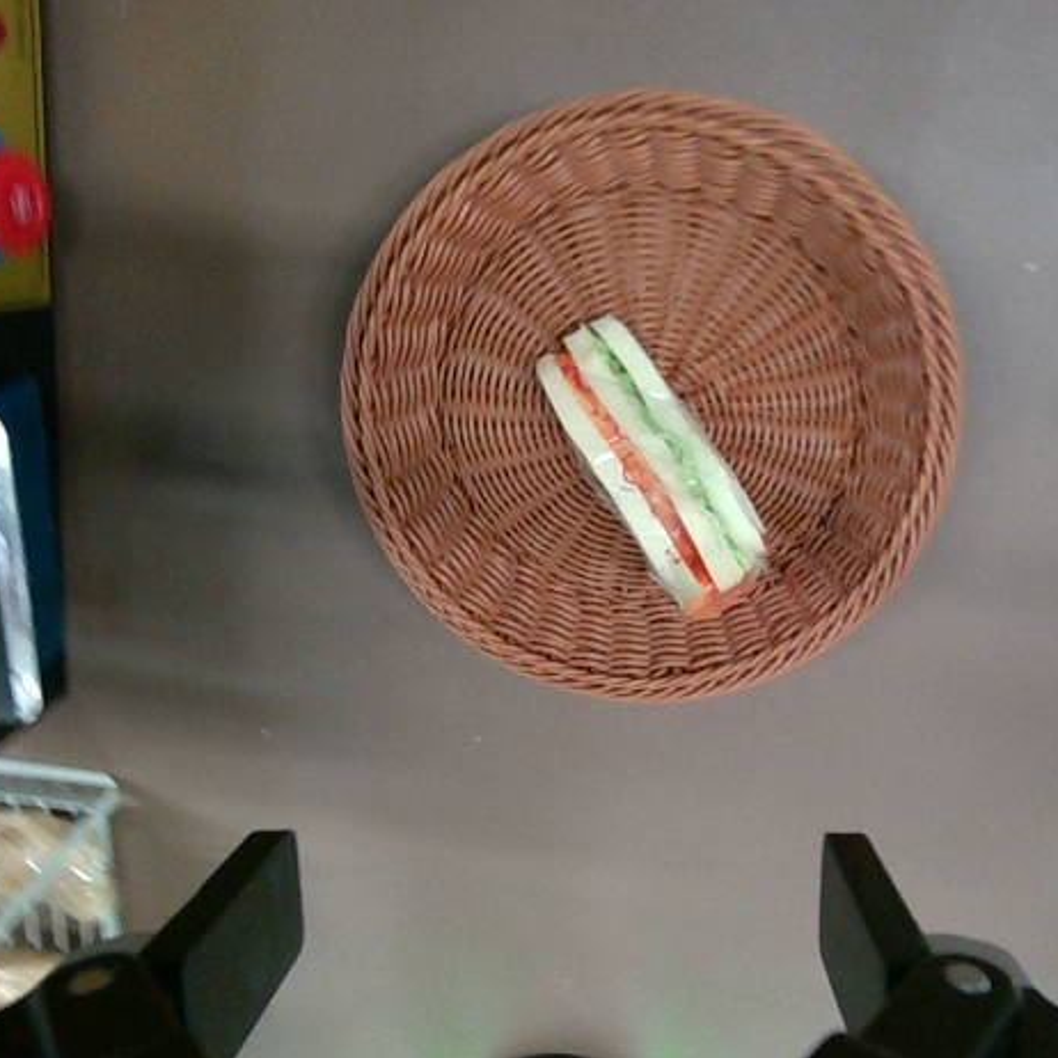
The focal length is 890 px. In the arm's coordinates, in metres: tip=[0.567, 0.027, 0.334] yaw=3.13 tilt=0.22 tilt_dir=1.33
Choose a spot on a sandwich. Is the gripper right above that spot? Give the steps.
Sandwich: at (653, 466)
Going straight down, the gripper lands at: (631, 469)
Error right in the image: about 0.010 m
Error up in the image: about 0.002 m
Image right, in the arm's axes = (cos(yaw), sin(yaw)) = (cos(3.13), sin(3.13)) = (-1.000, 0.012)
Image up, in the arm's axes = (-sin(yaw), cos(yaw)) = (-0.012, -1.000)
Move = error right * image right + error up * image up = 0.010 * (-1.000, 0.012) + 0.002 * (-0.012, -1.000) = (-0.010, -0.002) m
Target = tip + move = (0.567, 0.027) + (-0.010, -0.002) = (0.557, 0.025) m
Distance to move = sqrt((-0.010)^2 + (-0.002)^2) = 0.010 m
Lined up (within 0.02 m)? 0.010 < 0.02, so yes
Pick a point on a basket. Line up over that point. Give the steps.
Basket: at (445, 550)
Going straight down, the gripper lands at: (631, 469)
Error right in the image: about -0.102 m
Error up in the image: about -0.059 m
Image right, in the arm's axes = (cos(yaw), sin(yaw)) = (cos(3.13), sin(3.13)) = (-1.000, 0.012)
Image up, in the arm's axes = (-sin(yaw), cos(yaw)) = (-0.012, -1.000)
Move = error right * image right + error up * image up = -0.102 * (-1.000, 0.012) + (-0.059) * (-0.012, -1.000) = (0.103, 0.058) m
Target = tip + move = (0.567, 0.027) + (0.103, 0.058) = (0.670, 0.085) m
Distance to move = sqrt(0.103^2 + 0.058^2) = 0.118 m
Lined up already (within 0.02 m)? 0.118 >= 0.02, so no
